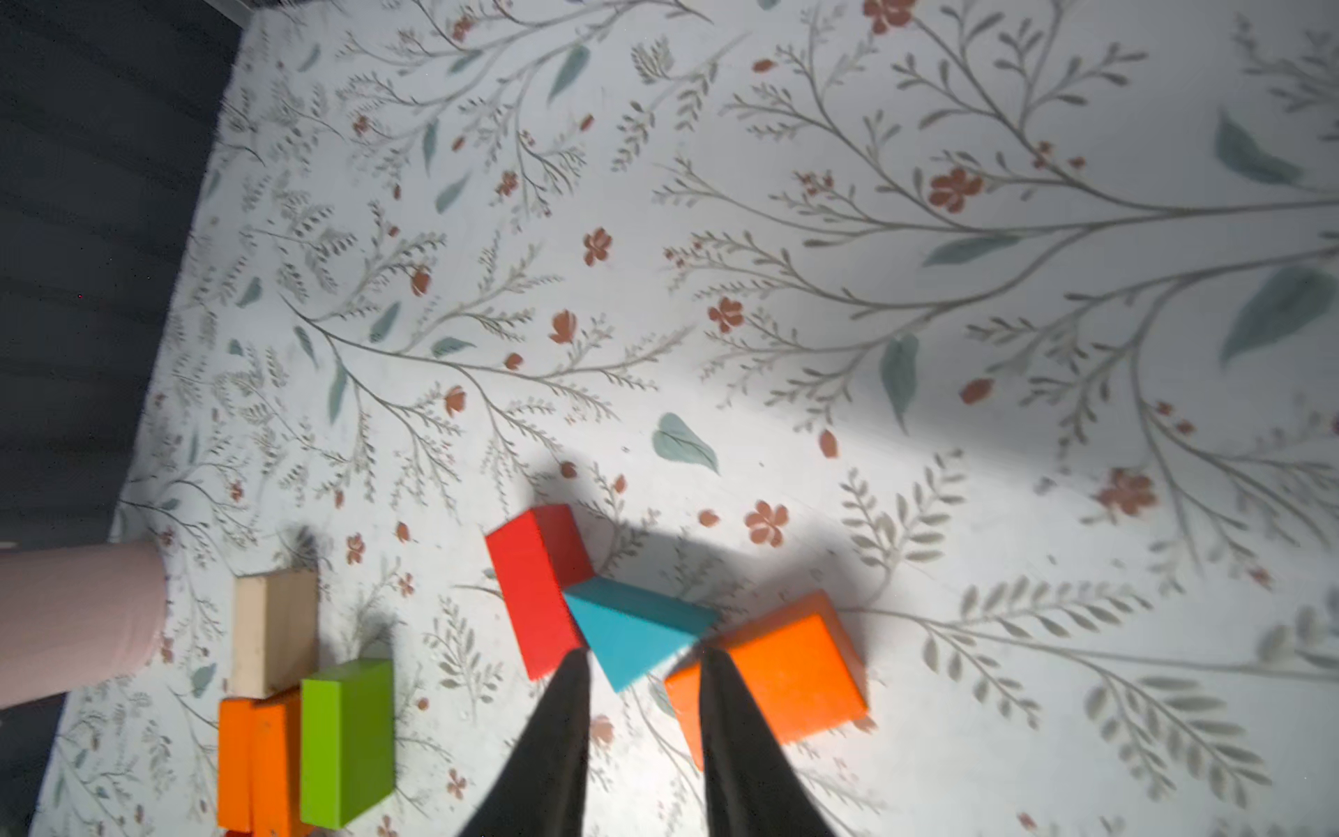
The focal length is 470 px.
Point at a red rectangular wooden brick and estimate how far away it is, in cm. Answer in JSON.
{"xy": [541, 562], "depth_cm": 18.7}
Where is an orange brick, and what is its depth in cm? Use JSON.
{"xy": [276, 748], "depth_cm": 23.8}
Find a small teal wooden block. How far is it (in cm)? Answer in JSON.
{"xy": [639, 626], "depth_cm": 16.8}
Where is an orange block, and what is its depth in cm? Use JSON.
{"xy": [792, 652], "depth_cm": 14.7}
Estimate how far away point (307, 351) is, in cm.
31.0
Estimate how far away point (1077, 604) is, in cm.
14.3
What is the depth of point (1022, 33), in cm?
16.4
